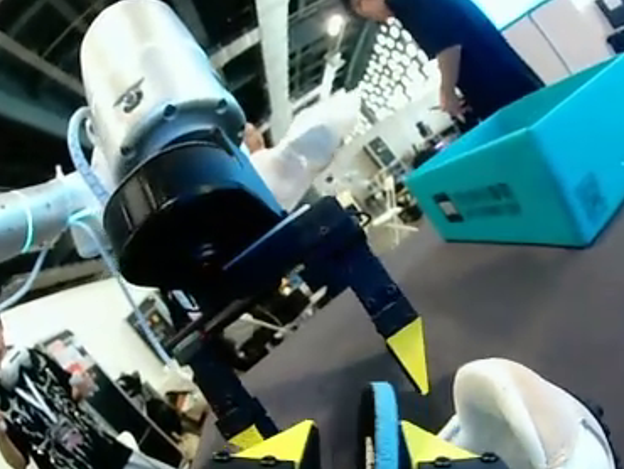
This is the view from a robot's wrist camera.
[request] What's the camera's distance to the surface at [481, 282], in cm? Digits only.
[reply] 40.5
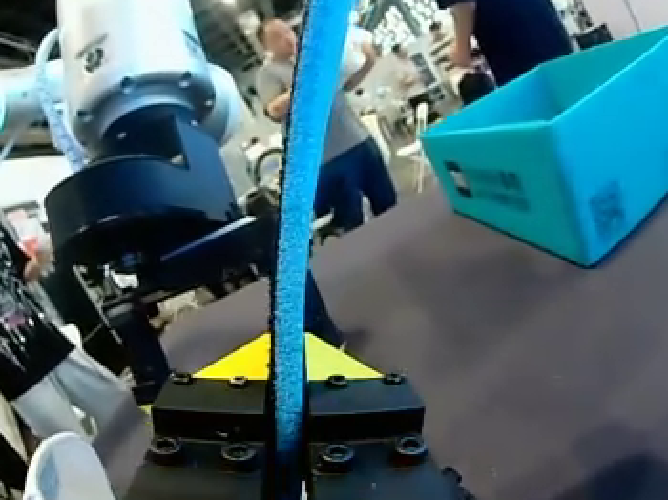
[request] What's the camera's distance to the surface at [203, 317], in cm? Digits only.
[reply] 84.5
